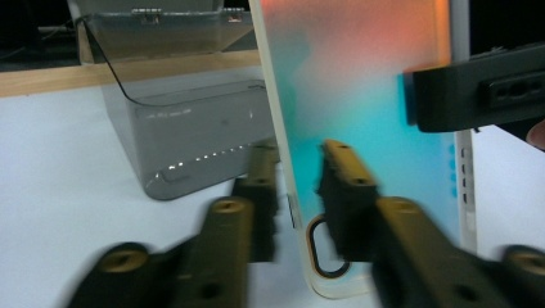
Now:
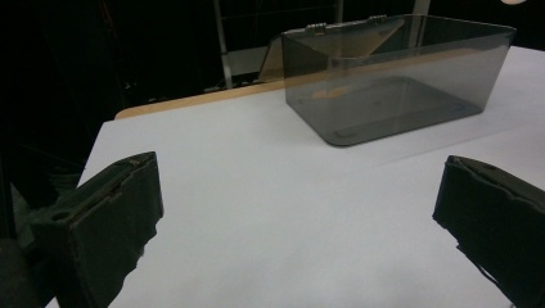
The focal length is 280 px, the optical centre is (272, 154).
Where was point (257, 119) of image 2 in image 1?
[54, 143]
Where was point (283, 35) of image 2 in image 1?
[85, 23]
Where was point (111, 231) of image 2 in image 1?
on the gripper
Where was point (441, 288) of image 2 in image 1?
out of view
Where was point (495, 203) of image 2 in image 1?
on the gripper
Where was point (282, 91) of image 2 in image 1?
[108, 89]
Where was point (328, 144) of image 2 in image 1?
[146, 195]
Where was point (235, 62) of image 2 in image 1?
out of view
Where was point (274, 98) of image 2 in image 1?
[92, 101]
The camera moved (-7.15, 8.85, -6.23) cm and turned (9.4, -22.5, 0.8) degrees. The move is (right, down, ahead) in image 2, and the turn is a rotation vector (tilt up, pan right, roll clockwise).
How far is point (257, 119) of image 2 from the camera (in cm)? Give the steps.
In image 1: (54, 143)
Lens distortion: small
With the camera's turn undone = (54, 143) rotated by (-9.4, 22.5, -0.8) degrees = (194, 189)
Disparity in y = 189 − 119 = 70 px
Pixels from centre = 189 − 154 = 35 px
Depth = (focal length × move down − pixels from centre × move ahead) ÷ disparity = (280 × 8.85 − 35 × (-6.23)) ÷ 70 = (2478 − (-218.05)) ÷ 70 = 2696.05 ÷ 70 = 38.5 cm
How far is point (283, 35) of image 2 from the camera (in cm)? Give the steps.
In image 1: (85, 23)
Lens distortion: small
With the camera's turn undone = (85, 23) rotated by (-9.4, 22.5, -0.8) degrees = (221, 92)
Disparity in x = 221 − 283 = -62 px
Pixels from centre = 221 − 272 = -51 px
Depth = (focal length × move right − pixels from centre × move ahead) ÷ disparity = (280 × (-7.15) − (-51) × (-6.23)) ÷ (-62) = (-2002 − 317.73) ÷ (-62) = -2319.73 ÷ (-62) = 37.4 cm
